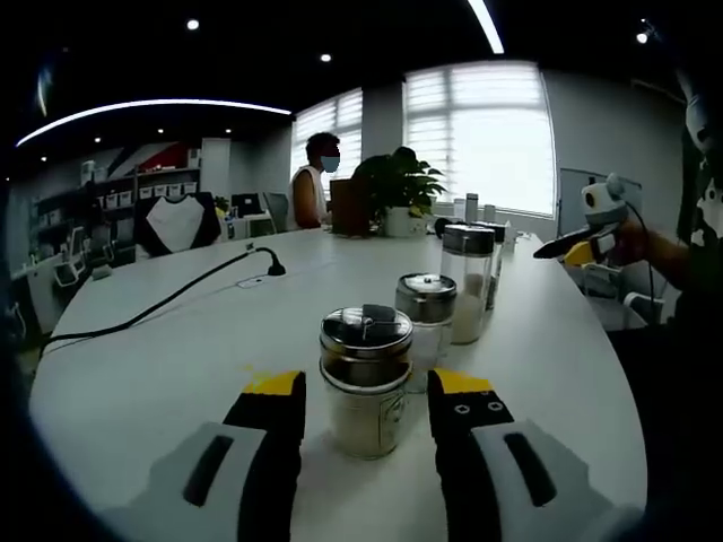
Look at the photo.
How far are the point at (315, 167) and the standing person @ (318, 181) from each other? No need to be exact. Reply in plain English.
Best guess: 12 cm.

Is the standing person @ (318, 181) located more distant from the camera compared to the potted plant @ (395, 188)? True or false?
True

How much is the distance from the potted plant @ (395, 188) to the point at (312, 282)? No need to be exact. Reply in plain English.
Straight line: 64 cm.

